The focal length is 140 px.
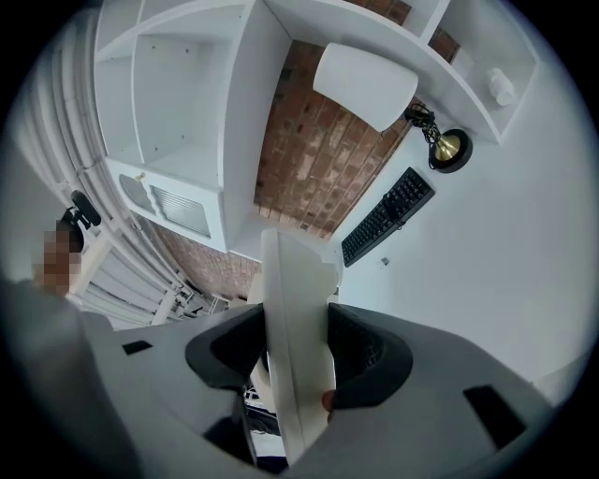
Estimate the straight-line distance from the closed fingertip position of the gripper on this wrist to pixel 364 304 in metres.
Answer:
0.42

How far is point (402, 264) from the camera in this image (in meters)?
0.34

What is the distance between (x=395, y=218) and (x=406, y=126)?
33.8 cm

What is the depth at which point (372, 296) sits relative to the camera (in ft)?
1.32

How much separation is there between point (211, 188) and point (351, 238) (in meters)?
0.55

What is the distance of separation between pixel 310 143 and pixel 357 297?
59.4 centimetres

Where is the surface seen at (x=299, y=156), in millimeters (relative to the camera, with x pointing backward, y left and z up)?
(-517, 5, 325)

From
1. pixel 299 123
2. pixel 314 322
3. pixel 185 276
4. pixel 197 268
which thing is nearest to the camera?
pixel 314 322

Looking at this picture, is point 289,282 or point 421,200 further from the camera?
point 421,200

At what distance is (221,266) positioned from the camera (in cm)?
147.3

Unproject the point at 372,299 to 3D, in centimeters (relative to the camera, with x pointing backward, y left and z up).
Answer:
(-39.4, -22.8, -19.3)

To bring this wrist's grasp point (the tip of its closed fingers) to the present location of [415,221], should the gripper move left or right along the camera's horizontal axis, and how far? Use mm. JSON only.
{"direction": "right", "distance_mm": 329}

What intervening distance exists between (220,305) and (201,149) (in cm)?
314.5

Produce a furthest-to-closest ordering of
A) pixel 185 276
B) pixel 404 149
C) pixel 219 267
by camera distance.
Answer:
pixel 185 276 → pixel 219 267 → pixel 404 149

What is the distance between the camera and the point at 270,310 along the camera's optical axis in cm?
8.5

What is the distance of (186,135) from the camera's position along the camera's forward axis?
38.5 cm

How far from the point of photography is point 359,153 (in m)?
0.46

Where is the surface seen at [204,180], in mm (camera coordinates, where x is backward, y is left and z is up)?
(-319, 255, 155)

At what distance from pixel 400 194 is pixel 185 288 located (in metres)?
3.28

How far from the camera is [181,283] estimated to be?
78.84 inches

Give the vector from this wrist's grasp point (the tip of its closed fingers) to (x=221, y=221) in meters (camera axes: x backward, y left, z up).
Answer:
(-0.283, 0.229, 0.104)

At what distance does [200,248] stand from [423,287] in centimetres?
164.0

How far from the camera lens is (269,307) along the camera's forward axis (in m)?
0.09

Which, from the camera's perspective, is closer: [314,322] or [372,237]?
[314,322]

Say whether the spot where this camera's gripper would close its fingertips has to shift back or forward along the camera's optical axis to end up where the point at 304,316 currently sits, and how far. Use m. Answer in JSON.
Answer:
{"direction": "back", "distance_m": 0.018}

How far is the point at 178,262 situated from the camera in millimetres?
1795

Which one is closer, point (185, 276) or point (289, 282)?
point (289, 282)
